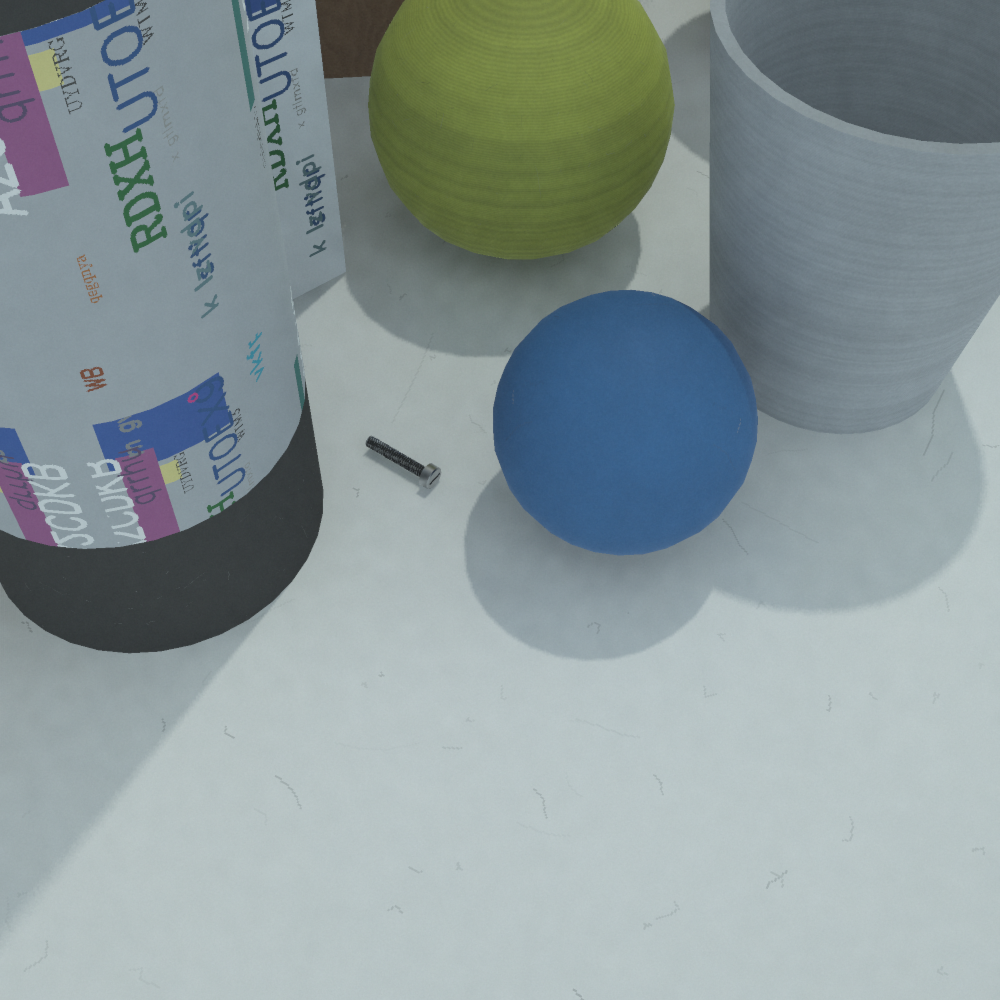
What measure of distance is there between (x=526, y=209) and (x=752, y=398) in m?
0.077

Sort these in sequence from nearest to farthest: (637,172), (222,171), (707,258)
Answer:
(222,171) → (637,172) → (707,258)

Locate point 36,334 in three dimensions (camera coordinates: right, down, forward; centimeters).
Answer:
(-7.2, -2.6, 20.8)

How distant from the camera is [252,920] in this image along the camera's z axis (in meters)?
0.254

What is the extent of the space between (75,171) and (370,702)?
5.22 inches

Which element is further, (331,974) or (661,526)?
(661,526)

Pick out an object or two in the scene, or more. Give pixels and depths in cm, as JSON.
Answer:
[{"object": "ball", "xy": [625, 422], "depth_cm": 26.1}]

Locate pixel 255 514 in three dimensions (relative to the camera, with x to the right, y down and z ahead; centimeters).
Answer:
(-4.9, 0.3, 27.0)

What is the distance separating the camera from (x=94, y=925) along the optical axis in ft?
0.830

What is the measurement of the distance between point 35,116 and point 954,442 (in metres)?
0.228

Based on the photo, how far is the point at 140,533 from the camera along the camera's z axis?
0.833 ft

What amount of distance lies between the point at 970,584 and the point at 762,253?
3.46 inches

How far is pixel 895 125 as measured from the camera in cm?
32.4

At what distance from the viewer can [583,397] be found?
0.263 meters

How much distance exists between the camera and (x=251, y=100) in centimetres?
21.5

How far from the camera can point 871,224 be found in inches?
10.25

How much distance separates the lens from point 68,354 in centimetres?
21.3

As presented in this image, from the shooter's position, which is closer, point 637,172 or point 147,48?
point 147,48
